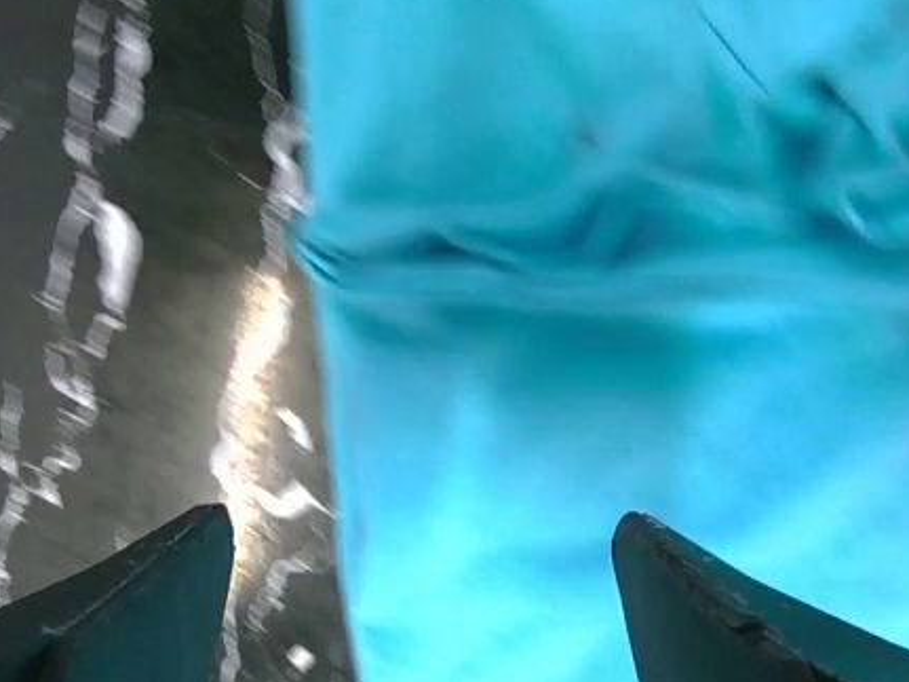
how far in front of the tool tip is the grey-blue garment at pixel (705, 229), along the approach
Answer in cm. Round it. Tell me briefly.

Roughly 7cm ahead of the tips.

Do I correct left or right to get aligned with the grey-blue garment at pixel (705, 229)? Tell me briefly.

Hmm, right.

